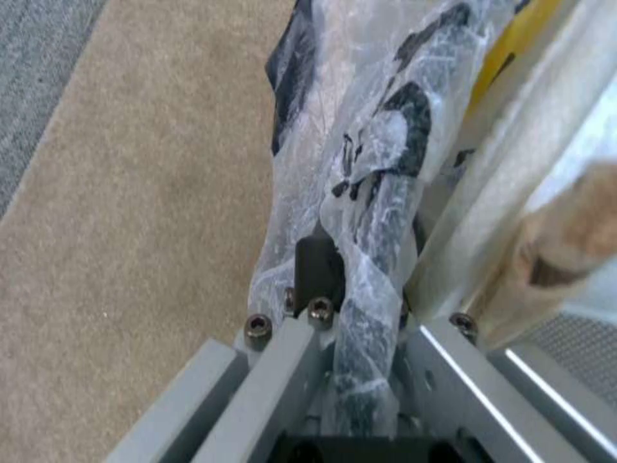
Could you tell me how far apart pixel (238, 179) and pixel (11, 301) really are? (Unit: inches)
Close to 11.0 in.
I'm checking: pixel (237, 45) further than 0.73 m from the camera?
No.
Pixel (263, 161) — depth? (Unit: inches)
16.4 in or so.
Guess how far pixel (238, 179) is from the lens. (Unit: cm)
The camera is 41.0 cm from pixel (238, 179).
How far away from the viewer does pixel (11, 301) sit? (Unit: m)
0.356 m or so.
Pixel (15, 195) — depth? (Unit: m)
Around 0.383 m.
